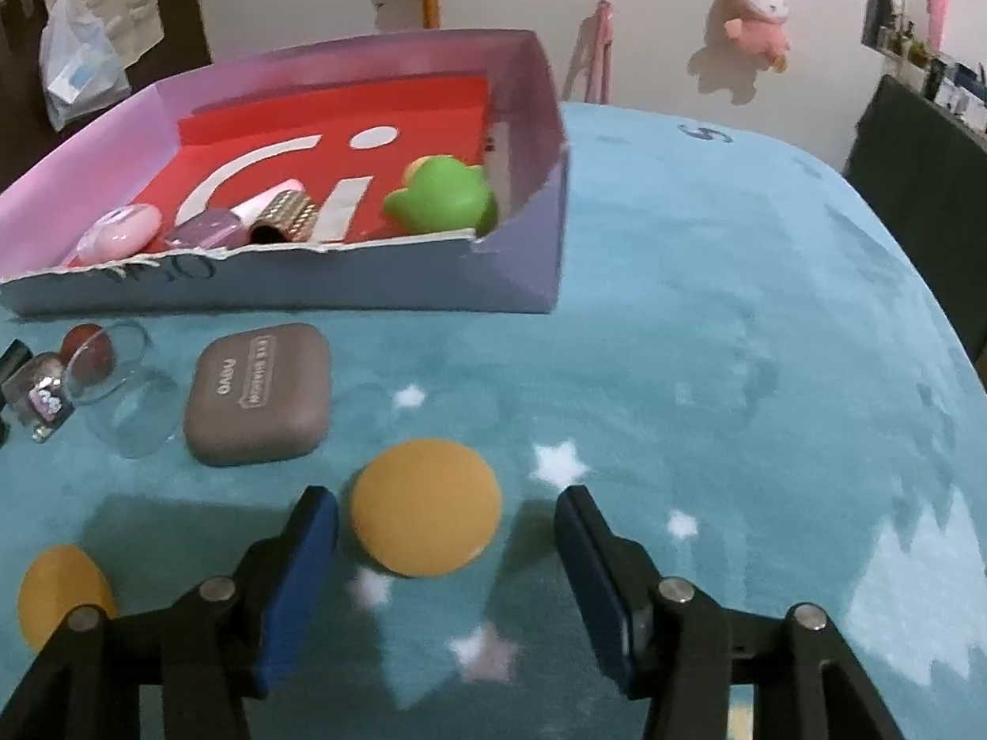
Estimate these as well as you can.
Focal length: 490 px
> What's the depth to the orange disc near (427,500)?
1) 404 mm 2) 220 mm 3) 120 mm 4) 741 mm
3)
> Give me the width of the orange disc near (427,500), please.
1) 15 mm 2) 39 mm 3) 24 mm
2)
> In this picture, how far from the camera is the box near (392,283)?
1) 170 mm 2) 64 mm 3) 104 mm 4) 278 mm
1)
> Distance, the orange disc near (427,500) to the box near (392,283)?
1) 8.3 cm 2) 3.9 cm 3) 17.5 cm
1)
